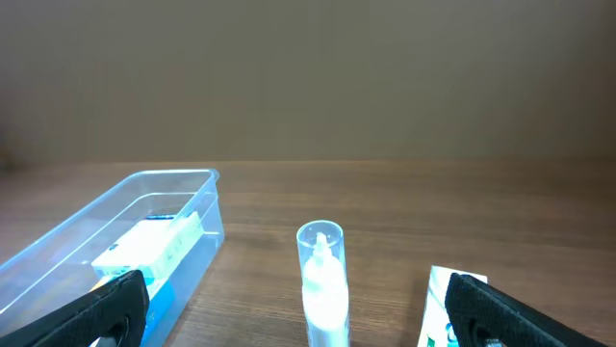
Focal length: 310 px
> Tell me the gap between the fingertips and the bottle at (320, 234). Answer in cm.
9.9 cm
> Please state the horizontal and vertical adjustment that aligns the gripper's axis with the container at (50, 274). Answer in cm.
left: 25.2 cm, down: 14.7 cm
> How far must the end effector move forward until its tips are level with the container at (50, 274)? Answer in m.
0.162 m
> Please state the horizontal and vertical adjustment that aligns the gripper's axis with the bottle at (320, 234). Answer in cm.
right: 0.9 cm, down: 4.4 cm
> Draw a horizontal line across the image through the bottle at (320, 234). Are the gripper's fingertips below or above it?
below
